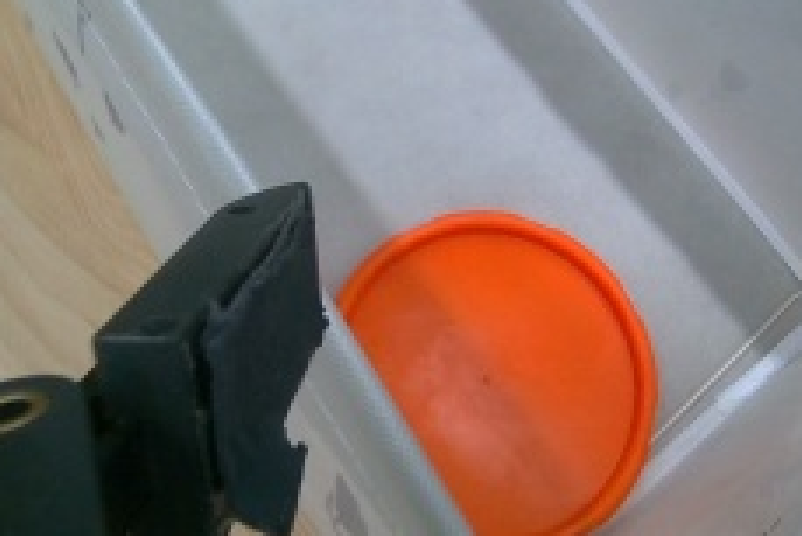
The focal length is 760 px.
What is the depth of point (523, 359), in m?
0.35
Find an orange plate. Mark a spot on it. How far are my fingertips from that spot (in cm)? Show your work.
Where the fingertips would meet: pixel (577, 215), depth ~ 11.2 cm
Orange plate: pixel (495, 324), depth ~ 35.5 cm
Forward = object depth - fingertip depth = 35.5 - 11.2 = 24.3 cm
Right of the fingertips ~ -1.9 cm
Down from the fingertips ~ 6.5 cm
Straight-line distance = sqrt(forward**2 + right**2 + down**2) = sqrt(24.3**2 + (-1.9)**2 + 6.5**2) = 25.2 cm
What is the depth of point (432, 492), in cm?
13.9
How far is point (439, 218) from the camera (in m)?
0.37
